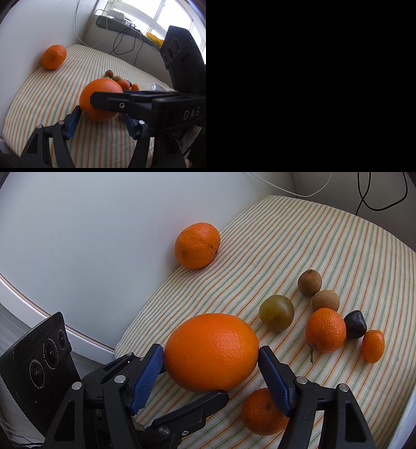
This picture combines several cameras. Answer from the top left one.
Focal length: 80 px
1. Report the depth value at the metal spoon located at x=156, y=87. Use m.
0.278 m
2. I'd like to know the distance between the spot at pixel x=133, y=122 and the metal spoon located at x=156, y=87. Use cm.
28.7 cm
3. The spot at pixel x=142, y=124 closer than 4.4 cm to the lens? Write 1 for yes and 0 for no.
0
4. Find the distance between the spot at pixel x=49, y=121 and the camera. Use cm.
9.9 cm
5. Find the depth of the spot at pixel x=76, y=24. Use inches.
10.1 in
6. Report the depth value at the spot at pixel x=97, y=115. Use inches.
3.8 in
